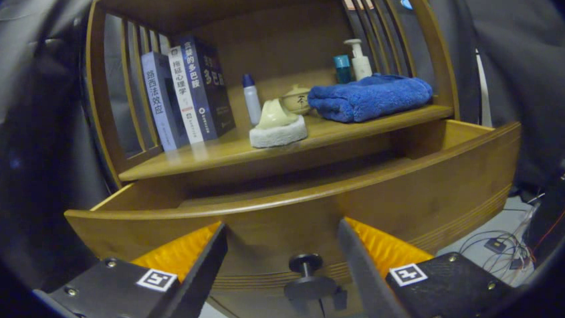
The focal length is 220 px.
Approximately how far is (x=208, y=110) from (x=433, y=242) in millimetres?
457

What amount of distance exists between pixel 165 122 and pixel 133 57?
196 millimetres

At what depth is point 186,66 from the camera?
398 mm

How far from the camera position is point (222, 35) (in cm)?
50.8

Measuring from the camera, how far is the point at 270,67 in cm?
54.5

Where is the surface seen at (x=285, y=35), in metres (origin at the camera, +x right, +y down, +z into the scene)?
(0.009, -0.388, 0.513)

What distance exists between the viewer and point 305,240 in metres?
0.153

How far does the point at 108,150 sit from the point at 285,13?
0.583 meters

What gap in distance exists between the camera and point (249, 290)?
0.549 feet

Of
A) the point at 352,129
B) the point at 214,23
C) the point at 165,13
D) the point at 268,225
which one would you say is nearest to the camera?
the point at 268,225

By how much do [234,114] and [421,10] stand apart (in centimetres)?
52.9

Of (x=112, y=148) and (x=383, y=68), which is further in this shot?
(x=383, y=68)

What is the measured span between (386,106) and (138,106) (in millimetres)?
450

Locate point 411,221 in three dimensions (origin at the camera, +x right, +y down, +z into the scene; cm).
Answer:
(10.6, 6.1, 15.2)

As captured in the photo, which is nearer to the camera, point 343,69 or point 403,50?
point 403,50

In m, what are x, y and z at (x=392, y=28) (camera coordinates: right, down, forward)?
(0.226, -0.298, 0.327)

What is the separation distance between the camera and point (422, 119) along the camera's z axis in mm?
253

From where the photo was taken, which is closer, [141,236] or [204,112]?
[141,236]

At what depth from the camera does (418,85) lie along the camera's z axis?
27.6cm

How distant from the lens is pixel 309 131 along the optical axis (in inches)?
12.07

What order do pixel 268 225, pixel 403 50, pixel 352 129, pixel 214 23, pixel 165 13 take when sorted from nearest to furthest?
1. pixel 268 225
2. pixel 352 129
3. pixel 403 50
4. pixel 165 13
5. pixel 214 23

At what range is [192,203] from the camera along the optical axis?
41.5cm

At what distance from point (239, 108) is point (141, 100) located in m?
0.271
